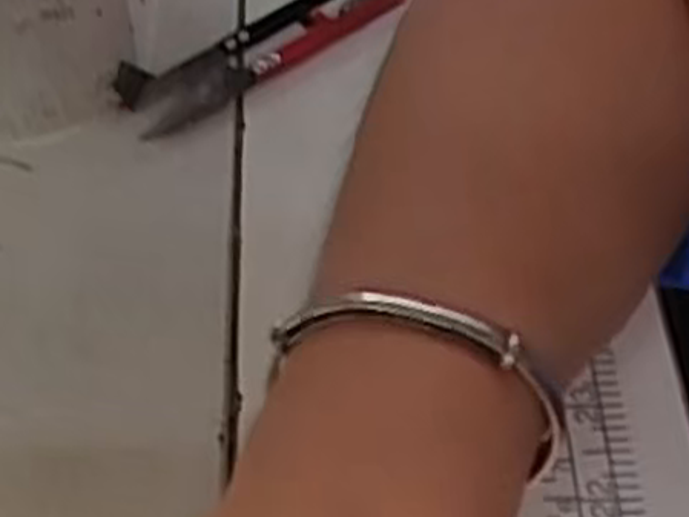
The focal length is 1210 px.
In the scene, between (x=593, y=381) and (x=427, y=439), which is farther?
(x=593, y=381)

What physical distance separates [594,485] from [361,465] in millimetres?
90

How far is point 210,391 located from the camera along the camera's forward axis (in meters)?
0.301

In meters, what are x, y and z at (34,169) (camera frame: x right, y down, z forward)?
(-0.090, -0.026, 0.346)

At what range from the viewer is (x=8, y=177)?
344mm

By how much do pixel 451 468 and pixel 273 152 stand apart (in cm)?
15.8

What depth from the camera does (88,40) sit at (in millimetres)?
337

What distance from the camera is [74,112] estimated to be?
1.149 ft

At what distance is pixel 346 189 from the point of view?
0.302 meters

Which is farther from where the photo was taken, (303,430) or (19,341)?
(19,341)

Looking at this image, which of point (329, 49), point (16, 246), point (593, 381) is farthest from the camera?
point (329, 49)

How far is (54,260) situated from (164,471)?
7.0 centimetres

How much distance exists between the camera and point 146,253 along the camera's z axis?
0.327 metres

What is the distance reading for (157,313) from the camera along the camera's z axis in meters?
0.318

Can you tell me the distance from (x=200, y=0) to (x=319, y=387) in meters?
0.206

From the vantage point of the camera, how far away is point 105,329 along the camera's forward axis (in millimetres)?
314

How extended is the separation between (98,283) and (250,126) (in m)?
0.069

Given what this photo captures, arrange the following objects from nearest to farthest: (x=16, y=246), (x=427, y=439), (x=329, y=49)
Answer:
(x=427, y=439) < (x=16, y=246) < (x=329, y=49)

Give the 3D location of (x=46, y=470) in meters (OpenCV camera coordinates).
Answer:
(-0.072, 0.051, 0.291)

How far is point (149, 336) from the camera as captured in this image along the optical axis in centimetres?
31.3

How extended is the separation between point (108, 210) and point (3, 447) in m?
0.076

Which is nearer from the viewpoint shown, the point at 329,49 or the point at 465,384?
the point at 465,384

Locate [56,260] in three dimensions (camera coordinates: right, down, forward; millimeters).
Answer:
(-78, 0, 323)
